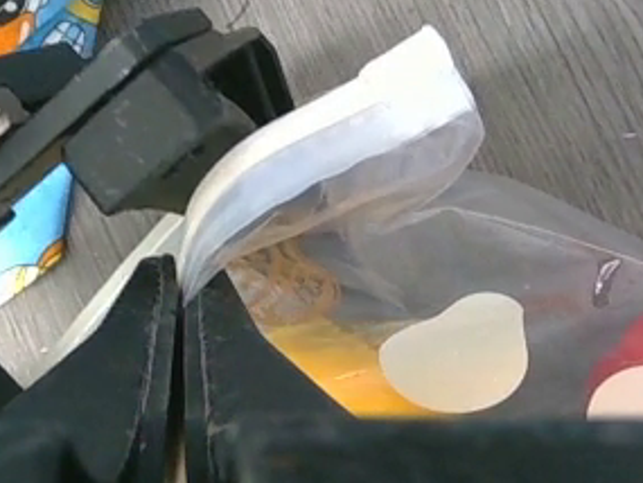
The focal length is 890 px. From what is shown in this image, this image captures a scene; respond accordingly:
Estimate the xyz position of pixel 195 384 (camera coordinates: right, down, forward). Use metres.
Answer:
(-0.014, 0.015, 0.096)

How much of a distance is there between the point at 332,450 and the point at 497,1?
24.3cm

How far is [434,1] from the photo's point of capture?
0.264 metres

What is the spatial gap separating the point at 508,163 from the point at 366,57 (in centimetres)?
5.2

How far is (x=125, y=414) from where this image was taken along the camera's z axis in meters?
0.084

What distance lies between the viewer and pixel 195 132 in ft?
0.393

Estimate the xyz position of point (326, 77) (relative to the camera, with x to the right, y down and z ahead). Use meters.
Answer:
(0.001, -0.050, 0.273)

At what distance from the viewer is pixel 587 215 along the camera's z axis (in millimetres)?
264

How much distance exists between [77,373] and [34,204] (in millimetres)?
208

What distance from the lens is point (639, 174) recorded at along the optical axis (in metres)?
0.261

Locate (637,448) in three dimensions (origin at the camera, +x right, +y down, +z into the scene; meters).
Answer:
(0.012, 0.008, 0.037)

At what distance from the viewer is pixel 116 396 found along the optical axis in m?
0.088

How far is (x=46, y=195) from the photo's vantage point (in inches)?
11.32

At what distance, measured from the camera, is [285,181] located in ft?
0.434

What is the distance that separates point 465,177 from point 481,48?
38 millimetres

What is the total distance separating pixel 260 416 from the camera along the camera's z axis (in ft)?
0.278
